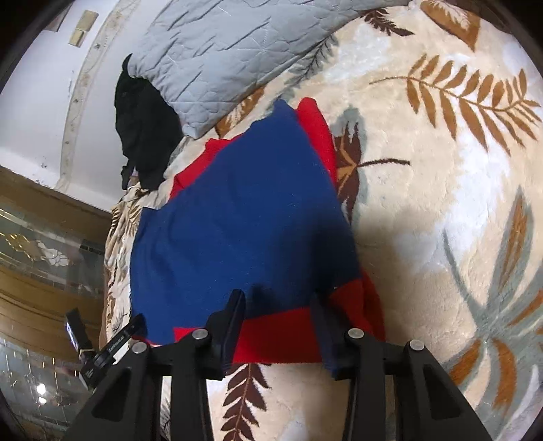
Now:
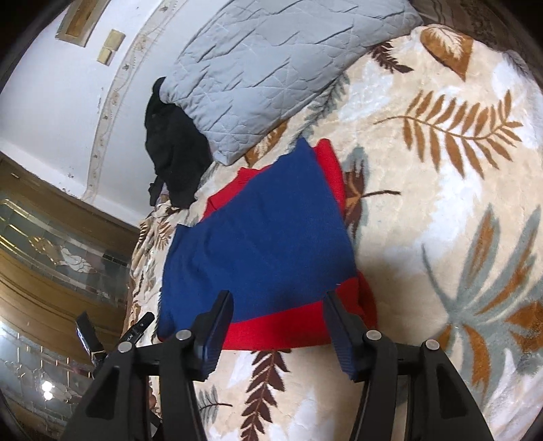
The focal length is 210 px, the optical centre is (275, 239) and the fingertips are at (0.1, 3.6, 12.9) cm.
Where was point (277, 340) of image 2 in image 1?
[260, 350]
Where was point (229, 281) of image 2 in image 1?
[194, 275]
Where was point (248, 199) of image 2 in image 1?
[219, 175]
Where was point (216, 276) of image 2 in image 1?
[179, 269]
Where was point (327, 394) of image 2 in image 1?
[319, 417]
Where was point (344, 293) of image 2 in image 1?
[346, 299]
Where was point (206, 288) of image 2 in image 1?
[170, 281]
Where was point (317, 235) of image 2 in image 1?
[303, 216]
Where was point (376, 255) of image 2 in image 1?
[382, 243]
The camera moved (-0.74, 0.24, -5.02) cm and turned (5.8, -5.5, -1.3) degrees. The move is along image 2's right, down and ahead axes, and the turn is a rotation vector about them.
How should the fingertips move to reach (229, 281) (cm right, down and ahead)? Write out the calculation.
In image 1: (194, 275)
Lens distortion: too large to triangulate
Estimated depth ≈ 24.9 cm
Right of the camera ≈ -5.6 cm
Down from the camera ≈ 5.1 cm
From the fingertips = (right, down, depth) - fingertips = (-5.6, 5.1, 24.9) - (0.1, 3.6, 12.9) = (-5.7, 1.5, 12.0) cm
Would closing now pinch that exact spot? no
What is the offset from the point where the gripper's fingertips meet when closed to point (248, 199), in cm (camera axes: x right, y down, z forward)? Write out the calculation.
In image 1: (219, 175)
Lens distortion: small
With the camera's turn undone = (219, 175) rotated by (-5.8, 5.5, 1.3) degrees = (242, 198)
Disparity in x = 242 - 248 = -6 px, too small to triangulate
Estimated depth ≈ 28.7 cm
Right of the camera = (x - centre x) × depth / focal length = (248 - 275) × 28.7 / 210 = -3.7 cm
Down from the camera = (y - centre y) × depth / focal length = (199 - 239) × 28.7 / 210 = -5.5 cm
From the fingertips = (right, down, depth) - fingertips = (-3.7, -5.5, 28.7) - (0.1, 3.6, 12.9) = (-3.8, -9.1, 15.8) cm
Would closing now pinch that exact spot? no
